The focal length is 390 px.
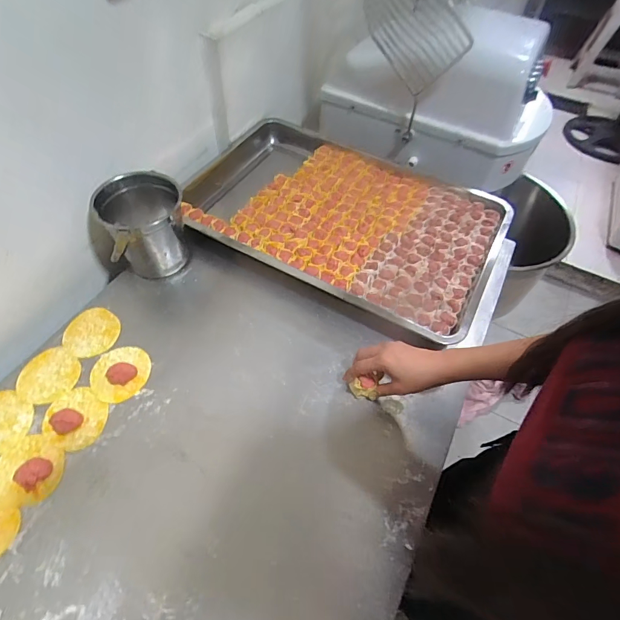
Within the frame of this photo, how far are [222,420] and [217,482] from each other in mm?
80

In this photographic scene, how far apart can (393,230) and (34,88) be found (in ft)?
2.10

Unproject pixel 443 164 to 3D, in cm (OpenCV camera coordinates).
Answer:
(30.9, -33.8, 89.7)

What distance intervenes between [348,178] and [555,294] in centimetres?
131.3

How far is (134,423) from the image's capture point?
0.53 m

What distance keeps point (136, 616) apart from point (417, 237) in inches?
26.53

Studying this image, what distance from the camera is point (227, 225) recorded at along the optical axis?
2.354 ft

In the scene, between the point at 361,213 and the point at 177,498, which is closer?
the point at 177,498

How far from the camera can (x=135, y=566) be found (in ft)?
1.44

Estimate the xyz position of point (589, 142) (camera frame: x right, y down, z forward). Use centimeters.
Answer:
(149.4, -89.6, 206.7)

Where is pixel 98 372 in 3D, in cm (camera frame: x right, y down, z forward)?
(-31.1, 9.2, 56.9)

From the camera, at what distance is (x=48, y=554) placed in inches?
17.42

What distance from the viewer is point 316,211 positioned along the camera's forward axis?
74.7 cm

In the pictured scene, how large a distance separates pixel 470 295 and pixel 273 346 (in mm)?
337

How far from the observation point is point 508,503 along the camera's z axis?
24.4 cm

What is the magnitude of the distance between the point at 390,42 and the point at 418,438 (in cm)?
72.2

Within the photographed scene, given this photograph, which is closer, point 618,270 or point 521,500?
point 521,500

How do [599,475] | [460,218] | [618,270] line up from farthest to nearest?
[618,270] → [460,218] → [599,475]

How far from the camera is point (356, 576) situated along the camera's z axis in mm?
443

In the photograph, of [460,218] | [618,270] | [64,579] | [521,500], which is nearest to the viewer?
[521,500]

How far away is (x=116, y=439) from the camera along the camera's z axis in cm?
51.5

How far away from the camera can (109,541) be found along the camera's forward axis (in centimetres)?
45.0

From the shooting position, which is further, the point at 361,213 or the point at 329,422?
the point at 361,213
